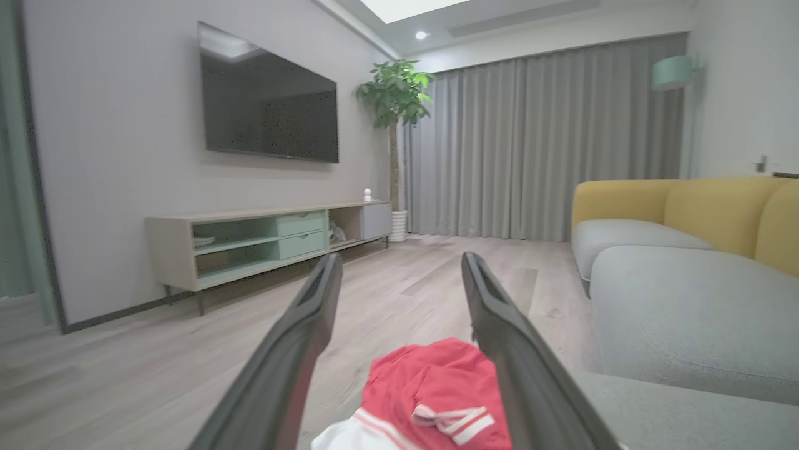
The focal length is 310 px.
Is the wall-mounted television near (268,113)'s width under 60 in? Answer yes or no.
yes
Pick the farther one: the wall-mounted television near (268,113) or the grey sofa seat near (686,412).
the wall-mounted television
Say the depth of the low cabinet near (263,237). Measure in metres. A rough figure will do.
approximately 1.95 m
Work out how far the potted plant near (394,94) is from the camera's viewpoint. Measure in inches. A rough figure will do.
approximately 124 in
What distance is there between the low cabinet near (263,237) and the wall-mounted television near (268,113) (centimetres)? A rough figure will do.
approximately 88 cm
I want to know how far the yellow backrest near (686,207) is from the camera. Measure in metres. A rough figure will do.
approximately 1.88 m
